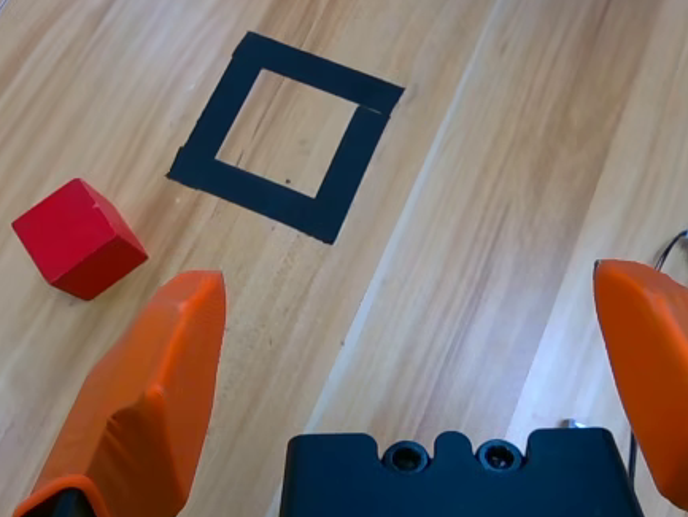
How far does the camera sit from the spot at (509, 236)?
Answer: 328 millimetres.
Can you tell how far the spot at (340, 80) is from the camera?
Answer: 362 millimetres.
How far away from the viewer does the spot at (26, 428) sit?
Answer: 323 millimetres.
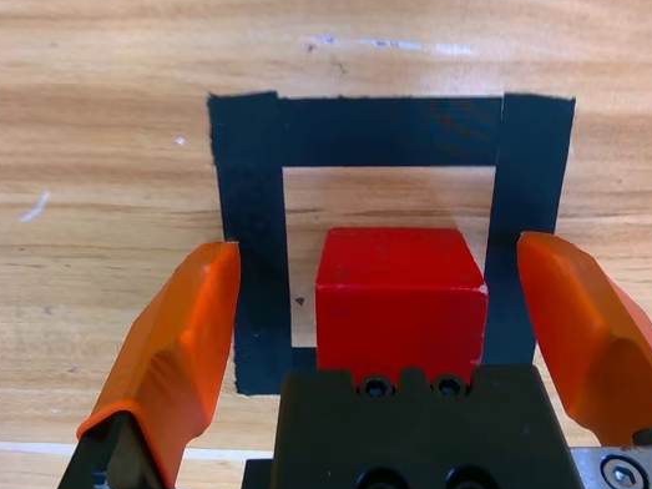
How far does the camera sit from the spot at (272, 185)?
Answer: 148 millimetres.
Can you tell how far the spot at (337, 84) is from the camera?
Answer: 134 millimetres.
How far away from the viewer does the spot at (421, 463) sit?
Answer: 63 millimetres.
